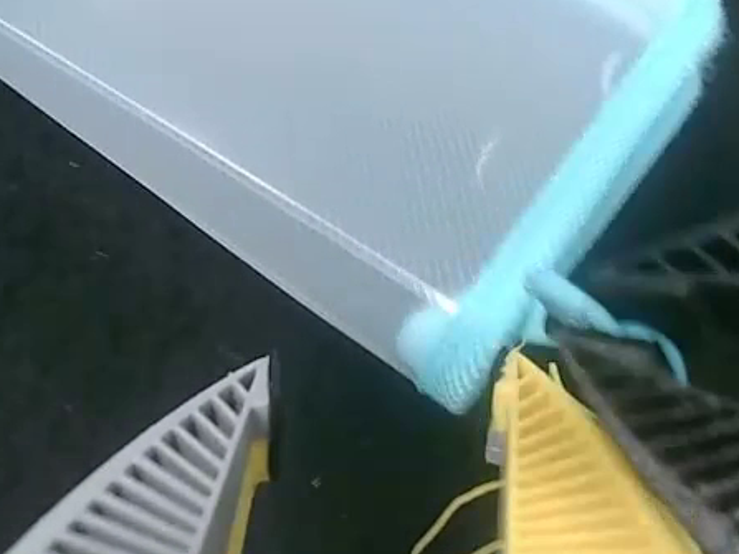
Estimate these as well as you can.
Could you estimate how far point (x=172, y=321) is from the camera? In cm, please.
18.5 cm.

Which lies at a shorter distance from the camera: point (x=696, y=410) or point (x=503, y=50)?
Point (x=696, y=410).

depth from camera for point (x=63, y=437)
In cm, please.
17.3 cm.

